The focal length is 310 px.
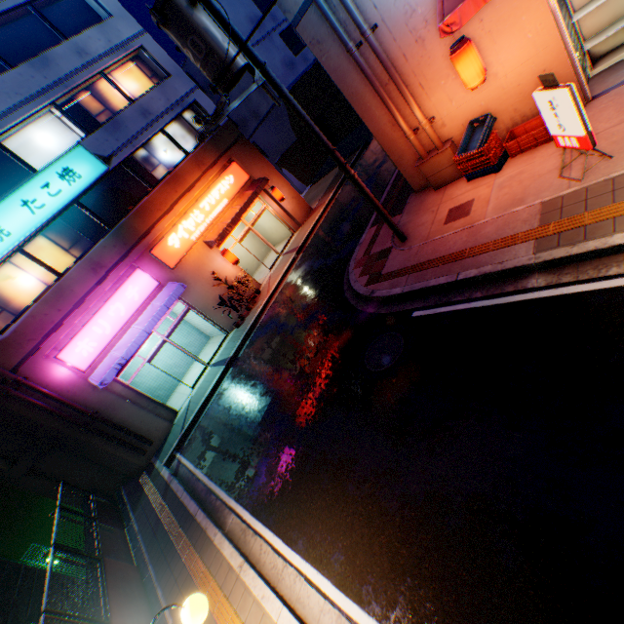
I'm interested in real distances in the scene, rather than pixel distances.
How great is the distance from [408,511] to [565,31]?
1017cm

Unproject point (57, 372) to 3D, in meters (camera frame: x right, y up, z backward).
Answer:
(-9.30, -2.22, -11.38)

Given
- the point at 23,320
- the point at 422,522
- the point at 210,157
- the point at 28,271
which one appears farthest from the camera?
the point at 210,157

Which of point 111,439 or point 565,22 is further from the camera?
point 111,439

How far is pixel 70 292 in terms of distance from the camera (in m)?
11.9

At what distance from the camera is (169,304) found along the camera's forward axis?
13.4 metres

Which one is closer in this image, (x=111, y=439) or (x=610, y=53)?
(x=610, y=53)

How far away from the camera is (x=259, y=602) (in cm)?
507

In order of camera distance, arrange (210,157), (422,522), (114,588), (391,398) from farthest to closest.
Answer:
(210,157) > (114,588) > (391,398) > (422,522)

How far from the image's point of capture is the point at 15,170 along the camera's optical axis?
39.3ft

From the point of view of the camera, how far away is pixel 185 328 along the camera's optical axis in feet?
57.4

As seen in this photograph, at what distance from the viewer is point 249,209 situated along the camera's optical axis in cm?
1759

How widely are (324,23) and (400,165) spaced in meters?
4.10

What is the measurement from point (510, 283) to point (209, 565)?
8173mm

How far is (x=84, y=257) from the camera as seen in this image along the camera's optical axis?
1234 centimetres

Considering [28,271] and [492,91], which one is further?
[28,271]

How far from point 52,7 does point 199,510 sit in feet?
68.1

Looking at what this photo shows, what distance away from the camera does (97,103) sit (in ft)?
45.7

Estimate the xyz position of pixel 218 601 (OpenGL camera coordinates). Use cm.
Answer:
(-170, -527, -569)

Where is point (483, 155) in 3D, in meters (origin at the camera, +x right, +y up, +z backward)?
(4.16, 3.80, -7.59)

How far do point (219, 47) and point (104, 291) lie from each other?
1033cm

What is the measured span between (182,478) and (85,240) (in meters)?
10.3

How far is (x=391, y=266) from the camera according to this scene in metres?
8.63
